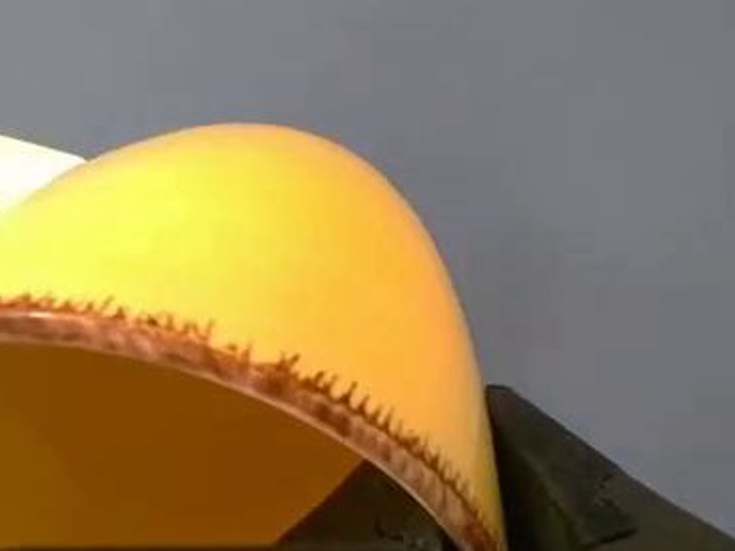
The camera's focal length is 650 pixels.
The spot at <466, 230> has a depth from the camera of 20 cm.
The spot at <410, 82> sits 20 cm from the camera.
Seen from the camera, the spot at <570, 390> lies at a depth of 21 cm.
From the viewpoint of this photo, the spot at <604, 96> is 20 cm away.
distance from the spot at <604, 96> to the spot at <700, 196> is roughly 5 cm
The camera depth at the spot at <700, 196> is 20 cm.
The spot at <202, 34> lies at roughly 20 cm from the camera.
